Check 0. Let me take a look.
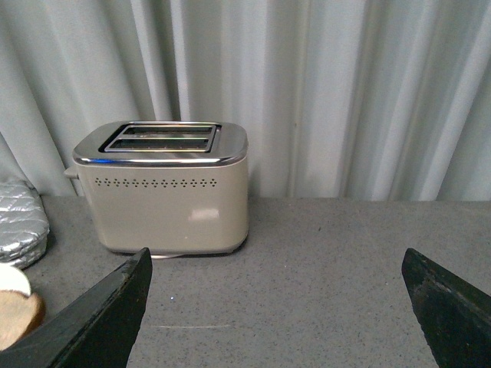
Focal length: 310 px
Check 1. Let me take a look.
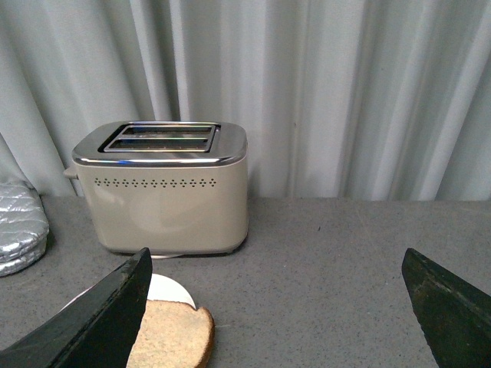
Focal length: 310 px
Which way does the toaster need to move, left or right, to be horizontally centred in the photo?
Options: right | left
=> right
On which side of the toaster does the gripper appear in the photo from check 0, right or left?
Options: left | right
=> right
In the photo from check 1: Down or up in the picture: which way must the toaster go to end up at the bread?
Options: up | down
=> down
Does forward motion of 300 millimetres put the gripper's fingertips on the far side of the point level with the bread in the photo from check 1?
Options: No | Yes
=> Yes
